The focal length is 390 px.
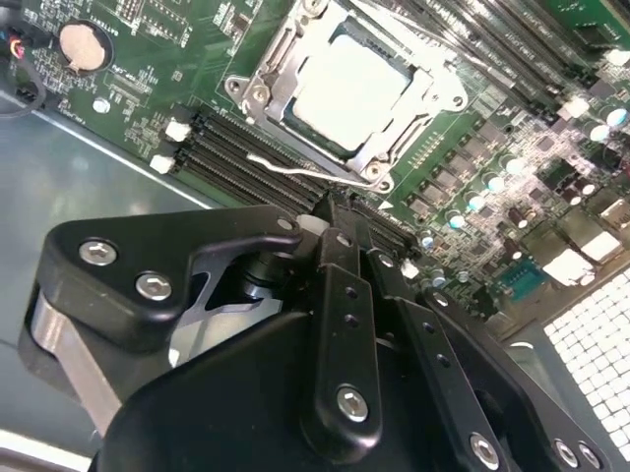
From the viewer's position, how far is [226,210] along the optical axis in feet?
0.337

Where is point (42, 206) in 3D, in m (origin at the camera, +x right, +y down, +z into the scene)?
(-0.127, -0.013, 0.181)

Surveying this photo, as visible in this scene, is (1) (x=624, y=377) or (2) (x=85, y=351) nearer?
(2) (x=85, y=351)

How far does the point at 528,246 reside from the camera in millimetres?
225

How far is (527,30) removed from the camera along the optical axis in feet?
0.562

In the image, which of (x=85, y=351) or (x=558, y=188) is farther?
(x=558, y=188)

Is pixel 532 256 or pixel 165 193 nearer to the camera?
pixel 165 193

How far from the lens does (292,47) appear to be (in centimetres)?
17.4

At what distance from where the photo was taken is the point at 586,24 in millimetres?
167

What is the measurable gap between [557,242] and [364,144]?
0.388ft

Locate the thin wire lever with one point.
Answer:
(308, 173)

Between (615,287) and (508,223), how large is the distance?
0.060 meters

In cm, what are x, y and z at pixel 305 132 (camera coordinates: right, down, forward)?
(-0.4, -5.1, 19.7)

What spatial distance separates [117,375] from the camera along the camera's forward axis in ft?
0.207

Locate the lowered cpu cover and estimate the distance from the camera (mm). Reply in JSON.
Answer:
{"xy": [278, 57], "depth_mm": 176}

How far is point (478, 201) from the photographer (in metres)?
0.210

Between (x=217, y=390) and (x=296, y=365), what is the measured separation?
0.056 ft

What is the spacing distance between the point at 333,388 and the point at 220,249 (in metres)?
0.042

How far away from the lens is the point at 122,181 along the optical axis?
7.70 inches
